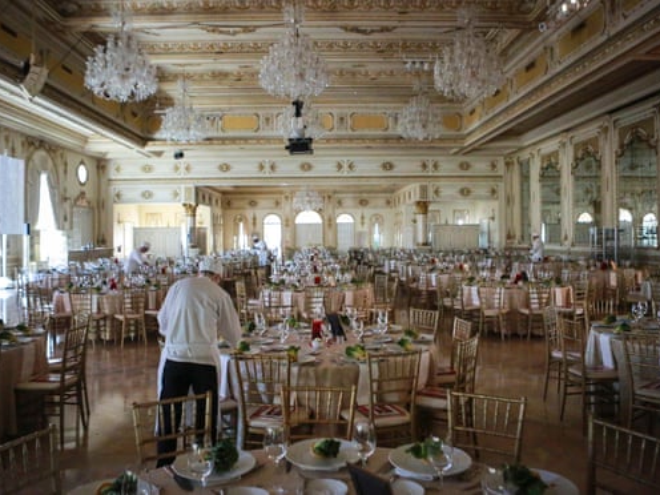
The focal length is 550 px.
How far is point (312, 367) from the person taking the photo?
4116mm

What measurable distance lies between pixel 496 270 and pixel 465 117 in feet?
20.7

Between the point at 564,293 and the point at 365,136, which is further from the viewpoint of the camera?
the point at 365,136

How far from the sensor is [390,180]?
1956 cm

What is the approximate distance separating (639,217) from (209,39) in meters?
10.8

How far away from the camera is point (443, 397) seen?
14.1 ft

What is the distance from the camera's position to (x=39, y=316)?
682 cm

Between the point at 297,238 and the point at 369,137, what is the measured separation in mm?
11654

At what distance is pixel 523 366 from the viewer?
23.6 feet

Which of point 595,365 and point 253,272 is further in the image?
point 253,272

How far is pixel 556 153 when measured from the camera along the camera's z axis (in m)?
16.7

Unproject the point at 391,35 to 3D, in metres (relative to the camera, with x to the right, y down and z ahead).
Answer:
(1.37, -4.70, 12.17)

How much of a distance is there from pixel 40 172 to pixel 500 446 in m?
16.0

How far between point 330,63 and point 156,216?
1463 centimetres

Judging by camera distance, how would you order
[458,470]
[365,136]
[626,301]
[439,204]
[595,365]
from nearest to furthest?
1. [458,470]
2. [595,365]
3. [626,301]
4. [365,136]
5. [439,204]

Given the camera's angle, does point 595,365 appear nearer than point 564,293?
Yes

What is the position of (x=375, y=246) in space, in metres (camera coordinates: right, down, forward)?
(2.40, -0.04, 28.80)

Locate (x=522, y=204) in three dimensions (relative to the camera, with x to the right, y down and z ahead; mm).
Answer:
(6601, -1487, 18911)

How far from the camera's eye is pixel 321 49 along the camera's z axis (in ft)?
41.9

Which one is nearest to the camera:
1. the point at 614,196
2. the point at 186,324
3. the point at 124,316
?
the point at 186,324

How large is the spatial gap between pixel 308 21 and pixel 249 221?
19.2 meters

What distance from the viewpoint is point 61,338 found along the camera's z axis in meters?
8.99

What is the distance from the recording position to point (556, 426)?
4.99m
